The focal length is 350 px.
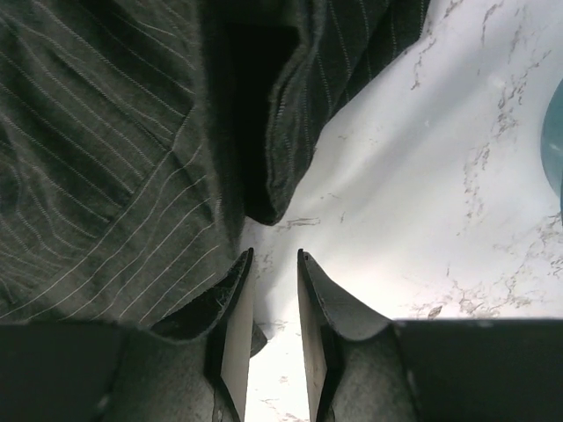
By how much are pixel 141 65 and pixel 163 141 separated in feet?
0.131

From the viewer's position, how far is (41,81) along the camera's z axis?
0.564 ft

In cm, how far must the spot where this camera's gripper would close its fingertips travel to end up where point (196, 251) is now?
6.2

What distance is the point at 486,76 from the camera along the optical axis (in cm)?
15.7

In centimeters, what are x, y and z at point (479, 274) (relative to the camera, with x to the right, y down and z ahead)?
(11.7, 3.7, 20.0)

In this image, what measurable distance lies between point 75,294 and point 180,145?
138 millimetres

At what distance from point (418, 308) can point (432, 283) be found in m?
0.020

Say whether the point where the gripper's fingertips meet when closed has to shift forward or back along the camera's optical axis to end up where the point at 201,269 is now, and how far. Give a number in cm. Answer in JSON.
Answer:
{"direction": "forward", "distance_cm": 4.9}

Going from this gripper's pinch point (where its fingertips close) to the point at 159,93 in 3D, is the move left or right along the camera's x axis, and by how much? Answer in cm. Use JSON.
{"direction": "left", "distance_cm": 5.4}

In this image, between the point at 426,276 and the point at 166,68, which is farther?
the point at 426,276

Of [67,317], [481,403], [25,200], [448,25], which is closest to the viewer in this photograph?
[481,403]

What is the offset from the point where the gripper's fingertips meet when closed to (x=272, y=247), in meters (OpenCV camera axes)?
(-0.003, 0.001, 0.061)

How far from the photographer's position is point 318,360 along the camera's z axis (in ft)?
0.263

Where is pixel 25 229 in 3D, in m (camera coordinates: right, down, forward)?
(-0.149, 0.010, 0.200)

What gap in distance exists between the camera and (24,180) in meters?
0.195

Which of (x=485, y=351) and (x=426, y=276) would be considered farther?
(x=426, y=276)

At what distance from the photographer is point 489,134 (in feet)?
0.549

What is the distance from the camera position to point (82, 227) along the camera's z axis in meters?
0.198

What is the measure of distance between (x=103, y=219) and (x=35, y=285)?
8.9cm

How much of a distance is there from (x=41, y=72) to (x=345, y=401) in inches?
7.87

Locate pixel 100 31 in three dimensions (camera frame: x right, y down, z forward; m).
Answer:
(-0.078, -0.079, 0.148)

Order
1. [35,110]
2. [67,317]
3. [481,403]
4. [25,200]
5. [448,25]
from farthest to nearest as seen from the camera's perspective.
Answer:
[67,317], [25,200], [35,110], [448,25], [481,403]

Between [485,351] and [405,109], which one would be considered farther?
[405,109]

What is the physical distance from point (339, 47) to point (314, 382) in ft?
0.403

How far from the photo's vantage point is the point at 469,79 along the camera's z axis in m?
0.159

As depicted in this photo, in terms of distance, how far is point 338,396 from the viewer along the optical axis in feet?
0.204

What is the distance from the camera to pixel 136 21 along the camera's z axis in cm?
15.2
